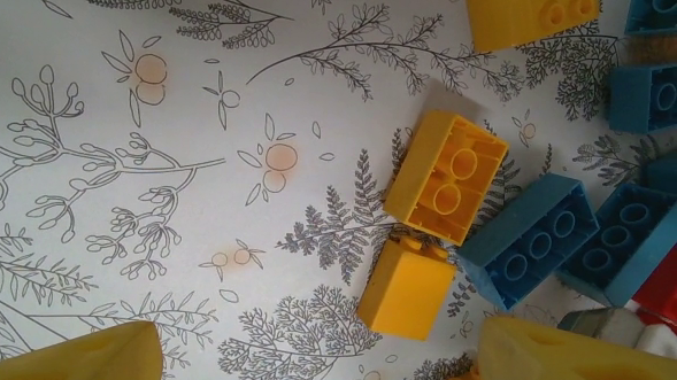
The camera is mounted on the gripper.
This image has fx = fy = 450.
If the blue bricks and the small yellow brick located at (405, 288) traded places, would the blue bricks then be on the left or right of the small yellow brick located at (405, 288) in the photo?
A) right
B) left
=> B)
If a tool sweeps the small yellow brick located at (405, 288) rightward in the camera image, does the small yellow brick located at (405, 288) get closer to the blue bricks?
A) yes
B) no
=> A)
